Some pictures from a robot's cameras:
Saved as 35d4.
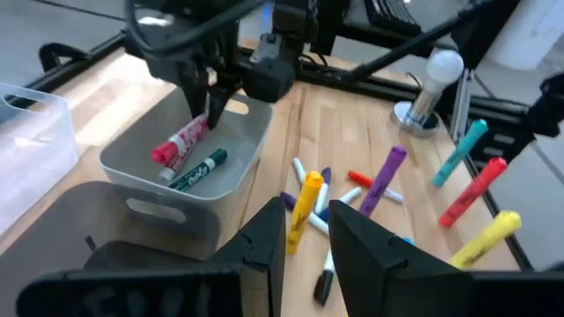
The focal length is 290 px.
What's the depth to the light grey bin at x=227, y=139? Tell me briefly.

Estimated at 44.8 centimetres.

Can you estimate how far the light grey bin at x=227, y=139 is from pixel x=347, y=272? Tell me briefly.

About 38.6 centimetres, straight-line.

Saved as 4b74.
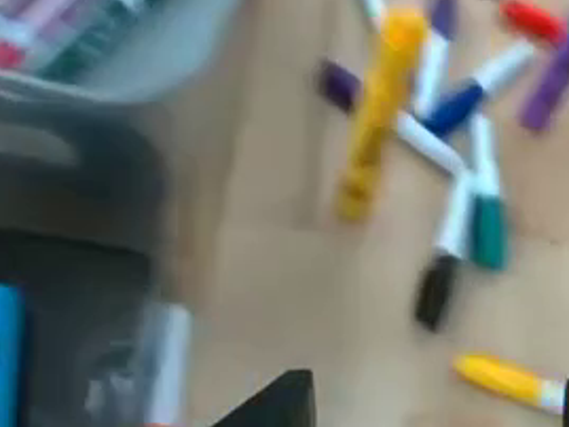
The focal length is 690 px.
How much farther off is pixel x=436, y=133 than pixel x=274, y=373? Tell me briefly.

5.9 centimetres.

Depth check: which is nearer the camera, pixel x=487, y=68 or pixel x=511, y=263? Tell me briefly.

Looks like pixel x=511, y=263.

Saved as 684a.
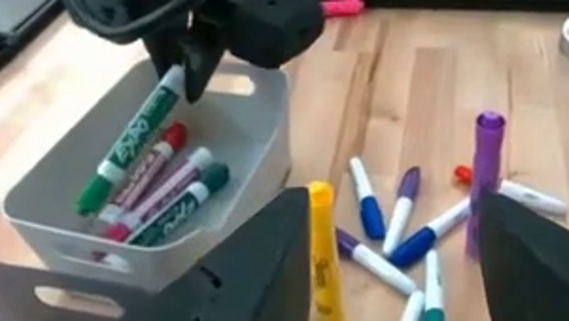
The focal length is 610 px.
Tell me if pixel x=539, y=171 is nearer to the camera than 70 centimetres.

yes

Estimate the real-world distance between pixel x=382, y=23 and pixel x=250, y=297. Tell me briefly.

That's roughly 63.8 centimetres.

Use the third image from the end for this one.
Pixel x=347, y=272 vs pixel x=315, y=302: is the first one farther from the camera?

no

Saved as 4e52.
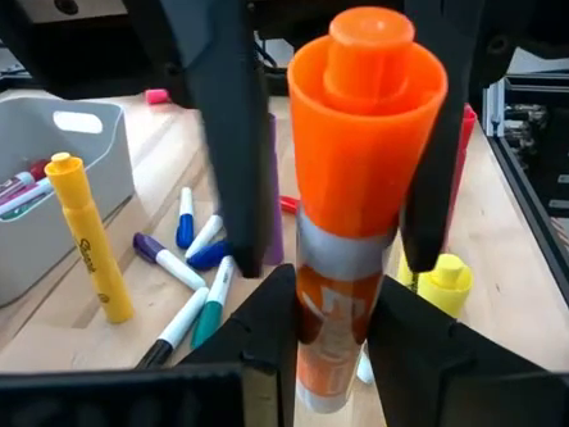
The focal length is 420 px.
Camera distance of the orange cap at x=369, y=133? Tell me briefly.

The depth is 5.2 centimetres.

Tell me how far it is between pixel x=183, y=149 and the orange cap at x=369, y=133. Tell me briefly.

Just about 45.6 centimetres.

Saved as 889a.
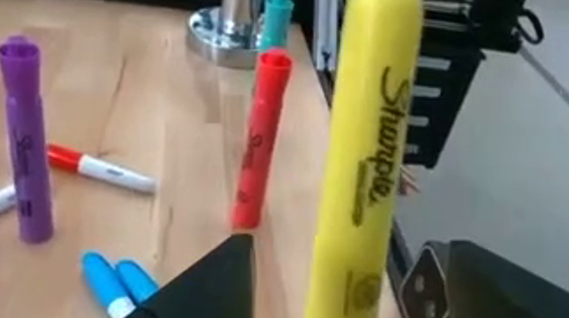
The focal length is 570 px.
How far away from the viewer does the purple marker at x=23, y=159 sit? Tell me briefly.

About 29.2 centimetres from the camera.

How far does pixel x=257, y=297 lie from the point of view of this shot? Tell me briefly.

The depth is 32.0 centimetres.

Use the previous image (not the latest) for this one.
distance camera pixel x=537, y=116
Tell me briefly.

About 55.7 centimetres.

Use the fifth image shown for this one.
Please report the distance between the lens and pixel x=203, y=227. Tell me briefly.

Roughly 35.7 centimetres from the viewpoint.

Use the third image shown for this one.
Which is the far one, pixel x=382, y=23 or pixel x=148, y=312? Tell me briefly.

Pixel x=382, y=23 is further away.

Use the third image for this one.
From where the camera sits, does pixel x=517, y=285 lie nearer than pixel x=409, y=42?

yes

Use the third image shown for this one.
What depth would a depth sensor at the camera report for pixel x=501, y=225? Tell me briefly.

I'd say 9.0 centimetres.

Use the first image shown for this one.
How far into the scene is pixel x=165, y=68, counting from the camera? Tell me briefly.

26.4 centimetres, roughly.

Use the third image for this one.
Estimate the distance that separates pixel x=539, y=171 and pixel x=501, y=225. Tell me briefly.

Looks like 41.9 centimetres.

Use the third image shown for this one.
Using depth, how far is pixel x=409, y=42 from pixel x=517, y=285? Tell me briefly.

Close to 58.1 centimetres.

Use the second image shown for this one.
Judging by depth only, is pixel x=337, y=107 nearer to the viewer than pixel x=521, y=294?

no

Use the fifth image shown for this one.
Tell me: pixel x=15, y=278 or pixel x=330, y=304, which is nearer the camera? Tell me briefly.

That's pixel x=330, y=304.

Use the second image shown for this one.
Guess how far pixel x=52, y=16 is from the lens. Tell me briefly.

Estimated at 35.0 centimetres.

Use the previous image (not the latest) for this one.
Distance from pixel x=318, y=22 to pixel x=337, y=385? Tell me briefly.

Around 10.0 centimetres, point to point.

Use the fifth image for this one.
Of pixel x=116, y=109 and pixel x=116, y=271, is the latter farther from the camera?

no

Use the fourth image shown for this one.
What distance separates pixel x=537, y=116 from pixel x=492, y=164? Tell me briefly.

I get 20.2 centimetres.

